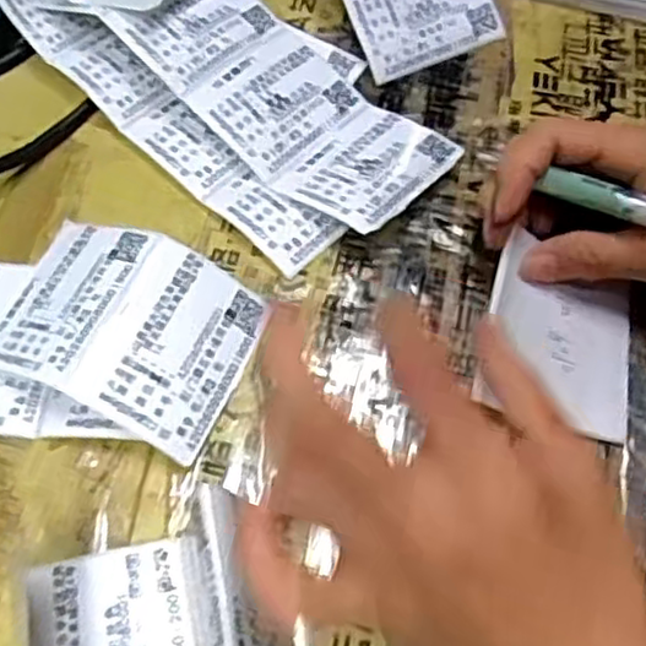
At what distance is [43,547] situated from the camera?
323 millimetres

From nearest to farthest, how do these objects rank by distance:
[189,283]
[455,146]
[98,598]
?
1. [98,598]
2. [189,283]
3. [455,146]

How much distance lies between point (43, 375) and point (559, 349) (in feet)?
0.711

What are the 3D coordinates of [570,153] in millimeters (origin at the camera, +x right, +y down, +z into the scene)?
(102, -71, 341)

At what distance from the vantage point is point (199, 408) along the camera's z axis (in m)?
0.343

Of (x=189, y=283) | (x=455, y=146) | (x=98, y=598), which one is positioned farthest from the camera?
(x=455, y=146)

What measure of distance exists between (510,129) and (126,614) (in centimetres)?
29.1

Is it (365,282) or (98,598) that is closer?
(98,598)

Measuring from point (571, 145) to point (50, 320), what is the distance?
0.761ft

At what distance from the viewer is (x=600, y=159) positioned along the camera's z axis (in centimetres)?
34.1

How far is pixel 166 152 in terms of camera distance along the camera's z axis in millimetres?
408

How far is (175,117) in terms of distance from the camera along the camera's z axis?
0.418 meters

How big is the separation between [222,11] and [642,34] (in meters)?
0.237

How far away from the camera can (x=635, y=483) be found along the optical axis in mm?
345

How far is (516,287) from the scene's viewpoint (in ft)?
1.212

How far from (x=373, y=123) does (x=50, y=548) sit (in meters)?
0.254

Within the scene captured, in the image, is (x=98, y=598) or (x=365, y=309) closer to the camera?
(x=98, y=598)

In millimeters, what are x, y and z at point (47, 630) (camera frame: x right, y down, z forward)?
(-101, 110, 308)

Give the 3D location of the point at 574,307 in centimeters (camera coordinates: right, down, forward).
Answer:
(10.9, -0.9, 37.1)

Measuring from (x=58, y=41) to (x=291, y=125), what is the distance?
14.4 centimetres

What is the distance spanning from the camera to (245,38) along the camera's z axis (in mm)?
422

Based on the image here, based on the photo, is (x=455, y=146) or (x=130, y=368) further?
(x=455, y=146)

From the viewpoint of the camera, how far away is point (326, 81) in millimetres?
429
